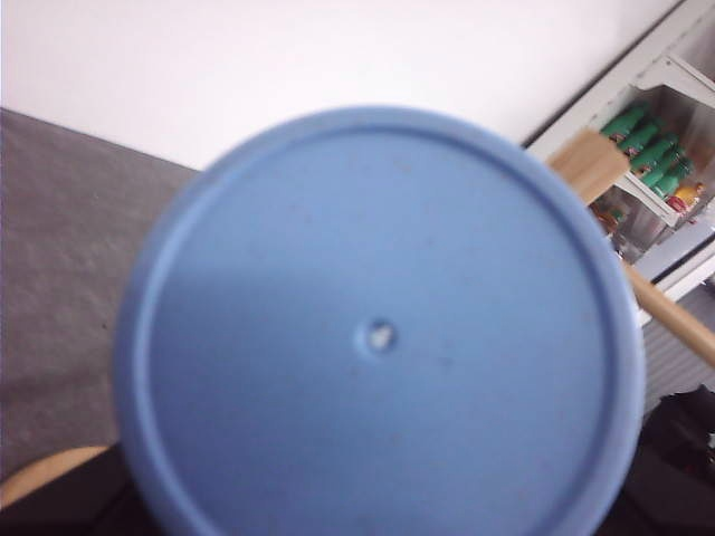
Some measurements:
Q1. How far off is the spot at pixel x=136, y=217 from whoever took this picture?
A1. Approx. 57.9 centimeters.

Q2. How far off is the spot at pixel x=120, y=230 from whoever took this picture?
A2. Approx. 53.7 centimeters.

Q3. How far off is the spot at pixel x=542, y=371 from whoever took this picture?
A3. Approx. 7.2 centimeters.

Q4. How far off is the spot at pixel x=509, y=44 from whoever took this picture?
A4. Approx. 106.5 centimeters.

Q5. How far off is the spot at pixel x=427, y=207 from whoever took this picture?
A5. Approx. 7.6 centimeters.

Q6. How far off is the spot at pixel x=521, y=218 from whoever took this picture?
A6. Approx. 7.7 centimeters.

Q7. Depth to the spot at pixel x=587, y=118, please.
A7. Approx. 147.8 centimeters.

Q8. Find the real distance, not the image one, between the spot at pixel x=120, y=230 and the spot at pixel x=542, y=371.
A8. Approx. 55.0 centimeters.

